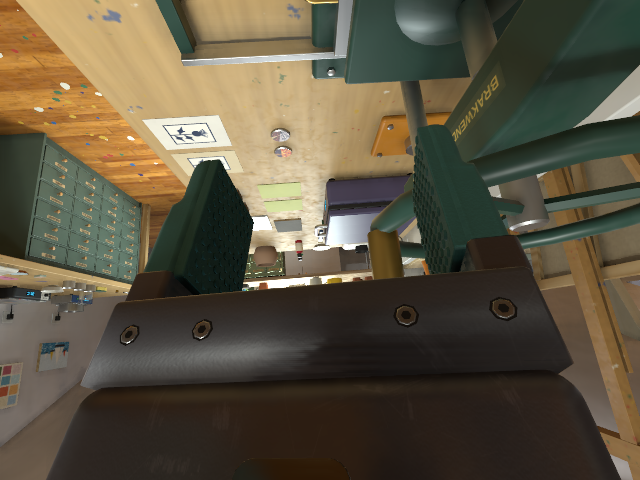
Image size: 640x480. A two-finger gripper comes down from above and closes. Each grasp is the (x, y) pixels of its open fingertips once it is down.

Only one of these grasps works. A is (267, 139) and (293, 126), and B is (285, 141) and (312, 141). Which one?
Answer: A

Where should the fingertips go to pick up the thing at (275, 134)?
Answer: [[266, 133], [294, 132]]

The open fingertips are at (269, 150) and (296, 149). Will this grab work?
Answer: Yes

